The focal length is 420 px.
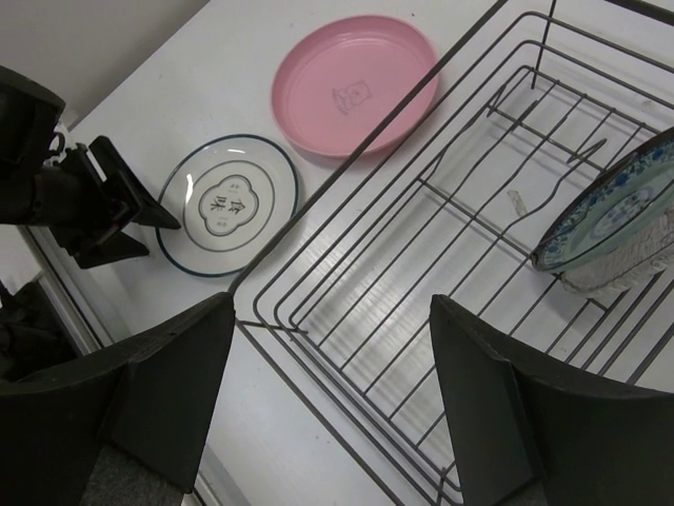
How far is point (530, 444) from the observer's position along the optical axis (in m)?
0.07

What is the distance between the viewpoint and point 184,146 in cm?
53.4

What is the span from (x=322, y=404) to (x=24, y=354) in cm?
31.0

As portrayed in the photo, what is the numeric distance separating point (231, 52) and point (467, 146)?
1.172ft

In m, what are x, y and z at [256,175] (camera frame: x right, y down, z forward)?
(-0.106, -0.088, 0.489)

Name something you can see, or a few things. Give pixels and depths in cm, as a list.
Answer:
- teal patterned plate [610, 212]: 28.8 cm

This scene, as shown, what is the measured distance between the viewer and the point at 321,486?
1.193 feet

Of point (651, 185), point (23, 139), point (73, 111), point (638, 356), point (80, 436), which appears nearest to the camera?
point (80, 436)

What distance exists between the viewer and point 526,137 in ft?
1.41

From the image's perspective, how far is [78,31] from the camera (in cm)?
54.9

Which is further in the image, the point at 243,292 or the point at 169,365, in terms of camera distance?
the point at 243,292

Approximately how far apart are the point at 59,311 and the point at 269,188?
0.29 meters

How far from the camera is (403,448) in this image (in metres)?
0.36

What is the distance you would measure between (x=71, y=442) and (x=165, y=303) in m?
0.43

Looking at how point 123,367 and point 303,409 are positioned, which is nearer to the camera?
point 123,367

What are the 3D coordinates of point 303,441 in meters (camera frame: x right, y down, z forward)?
(-0.039, 0.176, 0.381)

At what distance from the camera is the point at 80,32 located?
1.808 feet

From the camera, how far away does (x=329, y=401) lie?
38.5 cm
